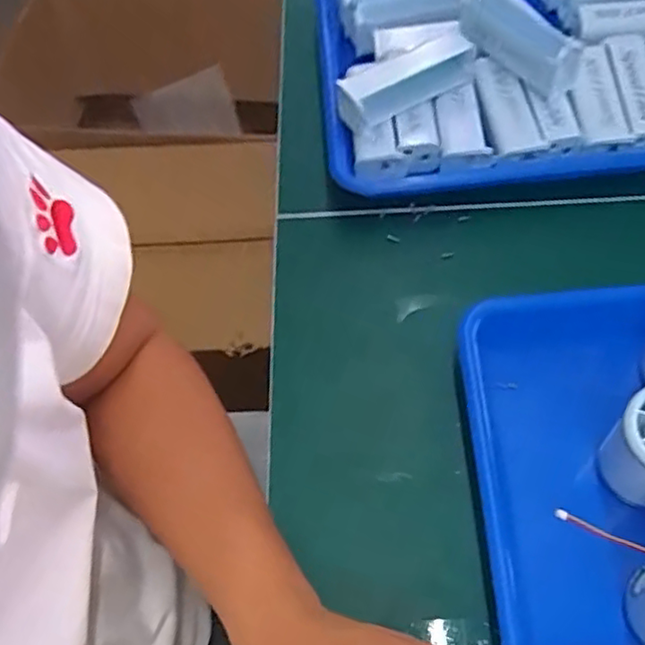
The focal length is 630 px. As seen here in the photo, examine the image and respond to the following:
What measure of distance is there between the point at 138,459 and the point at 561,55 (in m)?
0.40

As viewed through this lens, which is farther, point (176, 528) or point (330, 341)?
point (330, 341)

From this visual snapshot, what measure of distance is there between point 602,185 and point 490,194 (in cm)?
8.2

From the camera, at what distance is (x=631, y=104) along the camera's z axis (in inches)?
20.29

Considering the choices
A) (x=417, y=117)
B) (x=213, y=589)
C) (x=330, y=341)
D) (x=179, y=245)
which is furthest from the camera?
(x=179, y=245)

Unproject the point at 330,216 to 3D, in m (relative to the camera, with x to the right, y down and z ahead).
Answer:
(0.008, -0.073, 0.516)

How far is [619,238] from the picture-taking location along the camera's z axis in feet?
1.64

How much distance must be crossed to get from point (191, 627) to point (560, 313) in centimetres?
33.0

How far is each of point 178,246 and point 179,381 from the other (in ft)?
1.98

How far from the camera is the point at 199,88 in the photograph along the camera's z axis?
1405 mm

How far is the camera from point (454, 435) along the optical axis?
39.2 cm

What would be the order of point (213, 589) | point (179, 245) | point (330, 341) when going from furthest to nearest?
point (179, 245), point (330, 341), point (213, 589)

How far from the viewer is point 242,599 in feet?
0.95

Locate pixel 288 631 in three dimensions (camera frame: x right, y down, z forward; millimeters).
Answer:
(-16, 143, 267)

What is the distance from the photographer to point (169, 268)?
37.76 inches

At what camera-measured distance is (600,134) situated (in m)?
0.50

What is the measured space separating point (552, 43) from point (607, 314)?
8.28 inches

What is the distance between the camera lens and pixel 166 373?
0.39 metres

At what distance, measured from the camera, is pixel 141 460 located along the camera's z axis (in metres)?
0.35

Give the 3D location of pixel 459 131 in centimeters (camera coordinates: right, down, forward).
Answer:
(10.5, -13.4, 51.8)

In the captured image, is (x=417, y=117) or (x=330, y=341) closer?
(x=330, y=341)

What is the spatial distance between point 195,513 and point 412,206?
0.29m
